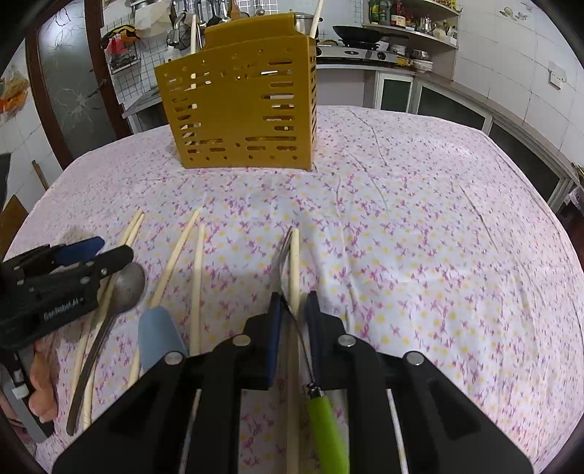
- For the log: distance between the surface at (166, 260) and the surface at (268, 134)?
[A] 8.4 centimetres
[B] 14.2 centimetres
- [B]
- Looking at this photo, what's the depth of the surface at (399, 233)?
[A] 33.2 centimetres
[B] 15.6 centimetres
- [B]
- is the surface at (269, 400) nearer to camera compared to the surface at (285, 216)
[A] No
[B] Yes
- [B]
